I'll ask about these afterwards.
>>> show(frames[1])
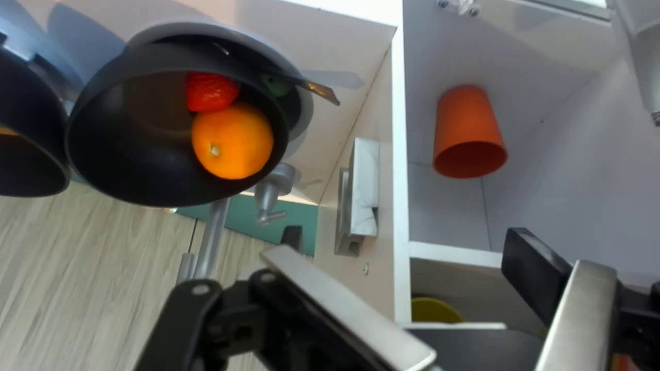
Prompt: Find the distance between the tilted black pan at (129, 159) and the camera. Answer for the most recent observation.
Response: 0.344 meters

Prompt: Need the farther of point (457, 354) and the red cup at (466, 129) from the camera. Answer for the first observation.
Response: The red cup at (466, 129)

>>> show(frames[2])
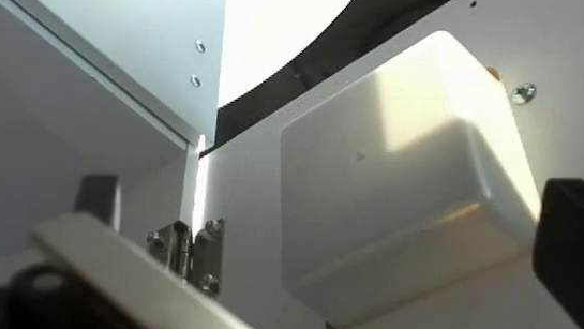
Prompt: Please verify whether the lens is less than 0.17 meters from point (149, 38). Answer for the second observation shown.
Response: No

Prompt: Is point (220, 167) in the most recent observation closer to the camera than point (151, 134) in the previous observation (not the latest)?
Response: No

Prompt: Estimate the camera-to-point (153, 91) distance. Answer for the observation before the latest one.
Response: 0.319 meters

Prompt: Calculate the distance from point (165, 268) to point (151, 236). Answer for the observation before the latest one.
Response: 0.141 meters

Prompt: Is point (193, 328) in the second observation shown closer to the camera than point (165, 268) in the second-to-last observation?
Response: Yes

